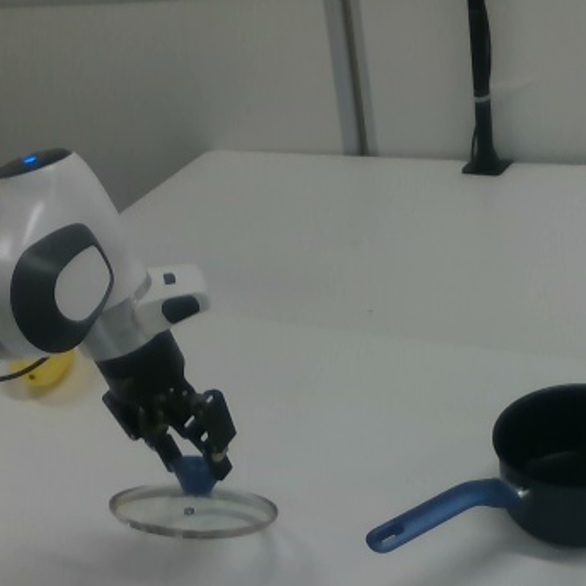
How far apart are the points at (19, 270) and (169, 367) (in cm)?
20.2
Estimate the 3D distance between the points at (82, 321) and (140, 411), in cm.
19.3
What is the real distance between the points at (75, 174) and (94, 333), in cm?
13.8
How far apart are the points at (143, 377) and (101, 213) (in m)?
0.157
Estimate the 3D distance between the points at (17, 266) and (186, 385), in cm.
23.2
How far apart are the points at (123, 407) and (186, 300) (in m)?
0.172
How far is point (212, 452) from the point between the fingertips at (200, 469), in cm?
5.5
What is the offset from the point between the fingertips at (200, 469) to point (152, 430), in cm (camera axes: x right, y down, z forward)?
-4.4, -4.1, -2.8
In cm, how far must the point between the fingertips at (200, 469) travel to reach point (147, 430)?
7.2
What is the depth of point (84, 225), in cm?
84.6
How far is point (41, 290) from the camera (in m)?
0.785
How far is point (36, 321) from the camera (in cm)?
78.8
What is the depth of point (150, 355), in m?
0.932
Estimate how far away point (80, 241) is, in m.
0.824
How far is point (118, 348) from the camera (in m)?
0.910
